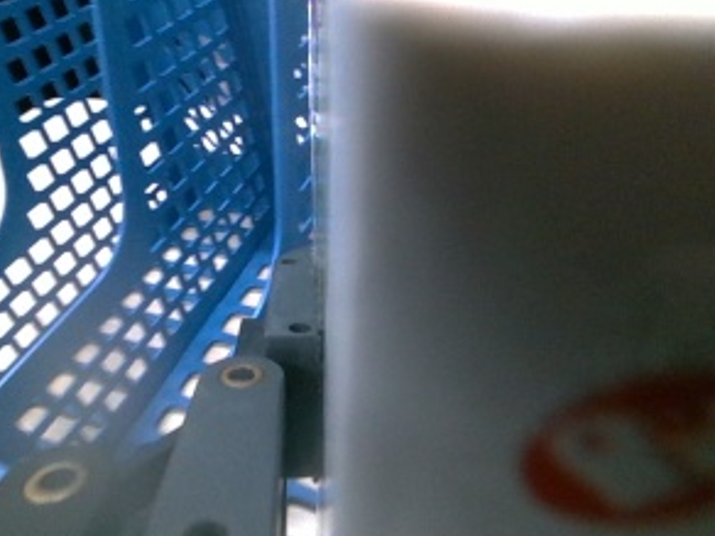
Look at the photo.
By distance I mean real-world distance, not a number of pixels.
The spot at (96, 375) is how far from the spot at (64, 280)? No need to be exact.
98 mm
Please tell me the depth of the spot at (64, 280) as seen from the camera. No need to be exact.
317 mm
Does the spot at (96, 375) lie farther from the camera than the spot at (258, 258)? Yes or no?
no
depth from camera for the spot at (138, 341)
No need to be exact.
277 mm
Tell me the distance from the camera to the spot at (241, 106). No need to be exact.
326 mm
